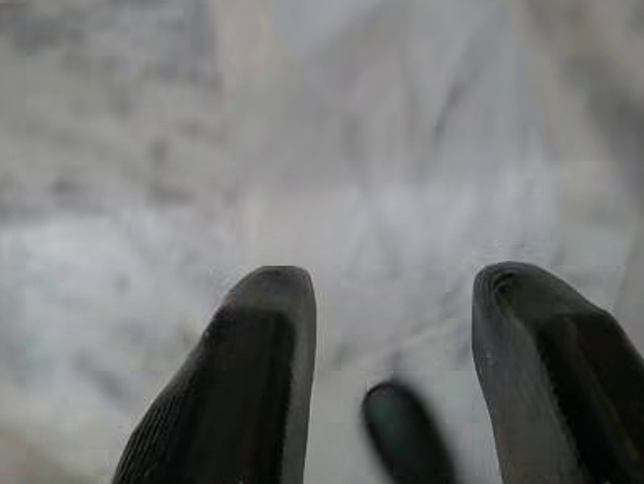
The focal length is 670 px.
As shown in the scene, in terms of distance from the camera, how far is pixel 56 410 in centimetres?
70.5

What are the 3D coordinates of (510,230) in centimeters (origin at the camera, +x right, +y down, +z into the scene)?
(18.9, -1.1, 66.3)

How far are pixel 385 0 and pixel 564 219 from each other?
0.975ft

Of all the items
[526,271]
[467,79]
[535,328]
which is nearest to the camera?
[535,328]

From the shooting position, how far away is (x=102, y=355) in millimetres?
704

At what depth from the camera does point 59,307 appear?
28.27 inches

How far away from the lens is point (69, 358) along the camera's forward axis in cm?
70.9

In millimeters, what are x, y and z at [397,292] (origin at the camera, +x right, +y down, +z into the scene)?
(76, 52, 670)

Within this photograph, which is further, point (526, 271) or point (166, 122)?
point (166, 122)

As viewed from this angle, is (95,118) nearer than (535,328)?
No

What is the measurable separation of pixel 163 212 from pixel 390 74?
0.281 m

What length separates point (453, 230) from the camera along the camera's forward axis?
2.200 ft

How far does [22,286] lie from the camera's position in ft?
2.395

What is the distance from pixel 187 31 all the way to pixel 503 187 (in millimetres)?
385

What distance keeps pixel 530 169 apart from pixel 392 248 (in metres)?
0.160

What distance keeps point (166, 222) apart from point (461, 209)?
12.12 inches

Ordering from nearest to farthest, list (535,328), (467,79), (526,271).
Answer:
(535,328) < (526,271) < (467,79)

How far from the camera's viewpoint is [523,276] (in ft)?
0.302

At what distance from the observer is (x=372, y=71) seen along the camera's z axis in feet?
2.310

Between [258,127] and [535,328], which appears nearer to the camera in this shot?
[535,328]

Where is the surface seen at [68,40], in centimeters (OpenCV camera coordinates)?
(-29.7, -23.6, 79.3)

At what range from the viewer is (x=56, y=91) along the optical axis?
0.781 metres

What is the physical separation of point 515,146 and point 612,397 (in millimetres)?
642
